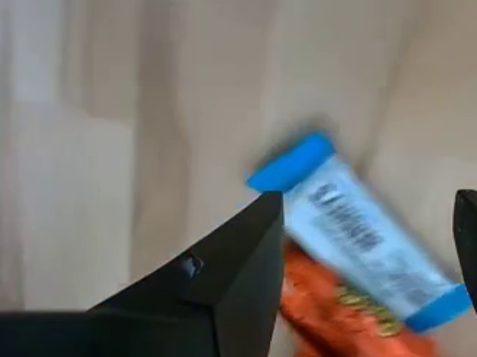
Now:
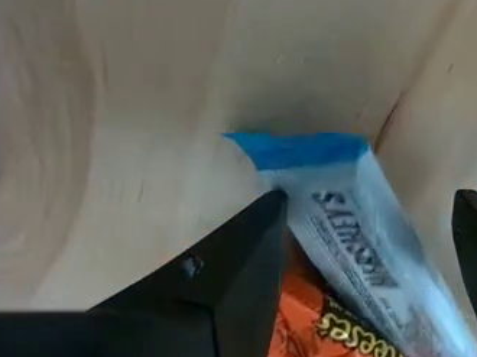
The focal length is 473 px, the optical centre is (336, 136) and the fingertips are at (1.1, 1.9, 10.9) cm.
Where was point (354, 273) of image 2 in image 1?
[349, 249]
